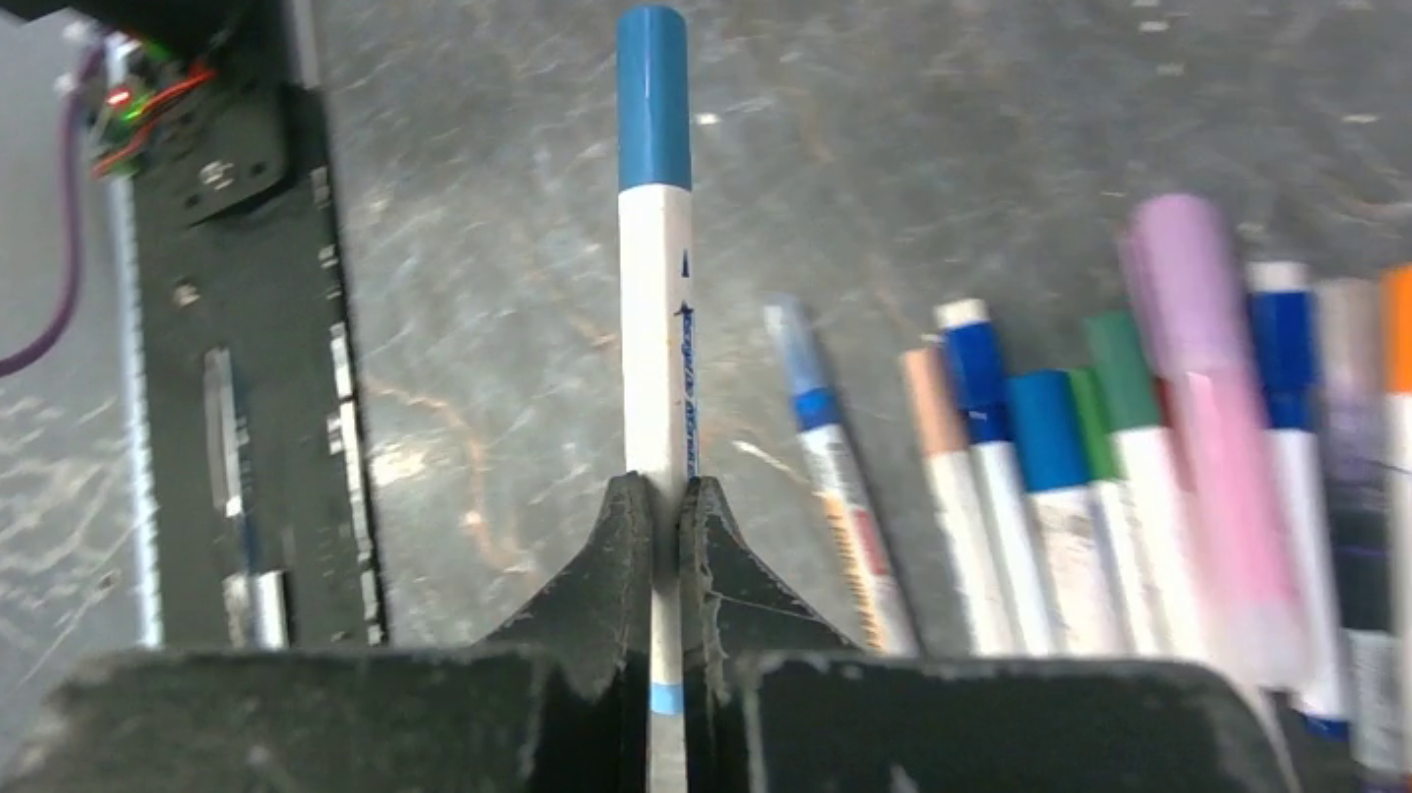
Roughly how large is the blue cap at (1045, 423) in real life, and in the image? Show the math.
Actual span ≈ 3.0 cm
Edge pixels: (1036, 371), (1058, 488)
Apparent span = √((1058 - 1036)² + (488 - 371)²) = 119 px
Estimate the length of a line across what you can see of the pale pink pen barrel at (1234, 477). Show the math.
Actual span ≈ 11.8 cm
Edge pixels: (1162, 198), (1288, 686)
Apparent span = √((1288 - 1162)² + (686 - 198)²) = 504 px
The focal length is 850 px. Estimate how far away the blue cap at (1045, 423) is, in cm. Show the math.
Distance = focal length × actual span / apparent span = 850 × 3.0 / 119 = 21.4 cm
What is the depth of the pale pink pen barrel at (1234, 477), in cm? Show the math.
Distance = focal length × actual span / apparent span = 850 × 11.8 / 504 = 19.9 cm
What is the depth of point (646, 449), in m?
0.141
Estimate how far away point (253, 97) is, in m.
0.361
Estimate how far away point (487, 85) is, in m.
0.324
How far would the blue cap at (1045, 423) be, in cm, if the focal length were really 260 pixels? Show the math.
Distance = focal length × actual span / apparent span = 260 × 3.0 / 119 = 6.6 cm
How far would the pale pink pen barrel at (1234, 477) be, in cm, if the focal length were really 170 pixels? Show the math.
Distance = focal length × actual span / apparent span = 170 × 11.8 / 504 = 4.0 cm
